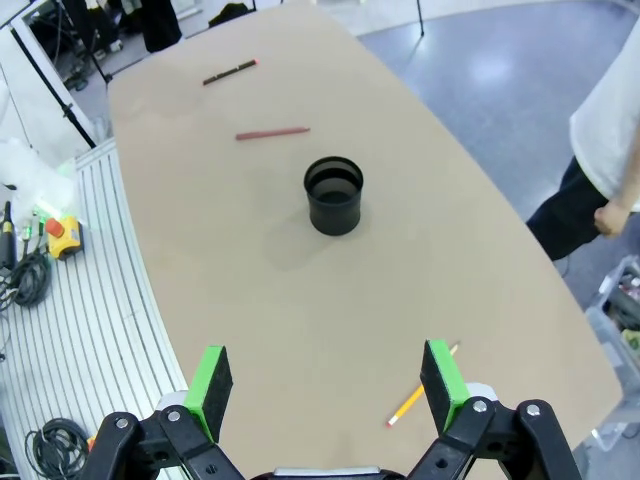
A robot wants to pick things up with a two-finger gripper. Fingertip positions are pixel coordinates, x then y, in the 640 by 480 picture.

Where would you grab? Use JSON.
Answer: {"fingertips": [[304, 207], [364, 201]]}

